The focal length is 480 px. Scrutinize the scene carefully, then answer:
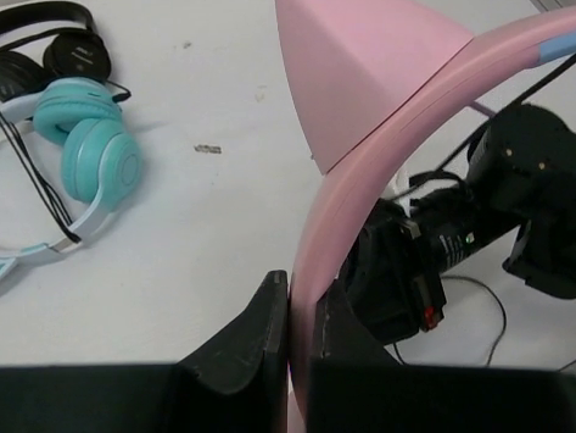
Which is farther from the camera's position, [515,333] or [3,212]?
[3,212]

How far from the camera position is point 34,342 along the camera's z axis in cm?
46.0

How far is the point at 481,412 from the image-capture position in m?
0.031

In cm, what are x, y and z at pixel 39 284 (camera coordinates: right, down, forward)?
(-24.3, 6.7, 48.6)

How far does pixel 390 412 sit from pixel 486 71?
0.089m

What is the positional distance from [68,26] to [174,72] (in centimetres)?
14.9

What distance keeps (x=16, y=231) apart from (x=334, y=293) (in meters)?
0.486

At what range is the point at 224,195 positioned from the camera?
1.773 feet

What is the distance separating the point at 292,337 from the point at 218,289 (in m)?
0.387

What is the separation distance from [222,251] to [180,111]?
0.192 metres

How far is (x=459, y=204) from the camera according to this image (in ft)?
1.156

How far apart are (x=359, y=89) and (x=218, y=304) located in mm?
402

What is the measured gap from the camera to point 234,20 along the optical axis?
2.187 feet

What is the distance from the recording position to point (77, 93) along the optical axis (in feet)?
1.642

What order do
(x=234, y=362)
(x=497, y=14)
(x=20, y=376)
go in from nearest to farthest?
(x=20, y=376), (x=234, y=362), (x=497, y=14)

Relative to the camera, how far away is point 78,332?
46.5 cm

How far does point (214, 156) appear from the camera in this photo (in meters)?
0.563

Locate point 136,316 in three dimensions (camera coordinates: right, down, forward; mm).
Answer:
(-146, 98, 474)

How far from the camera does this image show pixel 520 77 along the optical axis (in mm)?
641

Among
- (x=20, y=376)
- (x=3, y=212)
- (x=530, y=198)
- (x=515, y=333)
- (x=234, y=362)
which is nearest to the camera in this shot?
(x=20, y=376)

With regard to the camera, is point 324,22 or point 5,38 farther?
point 5,38

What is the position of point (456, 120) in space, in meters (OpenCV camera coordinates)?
(0.216, -0.124, 0.604)

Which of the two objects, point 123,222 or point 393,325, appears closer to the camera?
point 393,325
